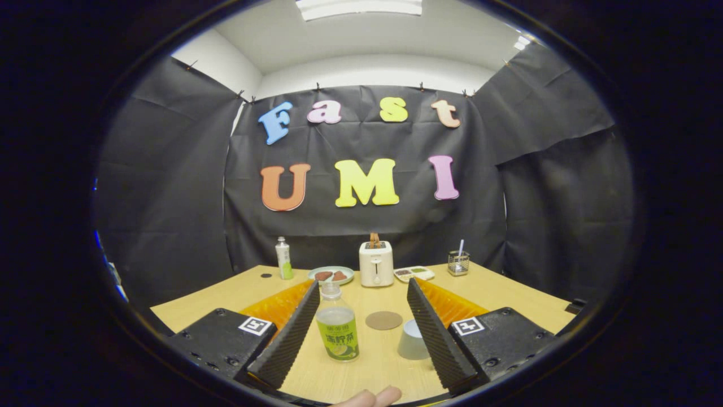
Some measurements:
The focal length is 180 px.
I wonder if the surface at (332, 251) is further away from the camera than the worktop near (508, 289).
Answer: yep
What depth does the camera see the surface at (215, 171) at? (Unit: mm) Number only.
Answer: 774
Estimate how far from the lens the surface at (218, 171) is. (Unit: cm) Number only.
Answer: 79.6
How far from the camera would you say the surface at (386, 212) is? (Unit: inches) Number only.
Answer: 36.1
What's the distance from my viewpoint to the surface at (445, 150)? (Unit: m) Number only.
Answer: 0.970
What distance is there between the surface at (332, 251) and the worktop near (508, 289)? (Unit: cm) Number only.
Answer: 80.2
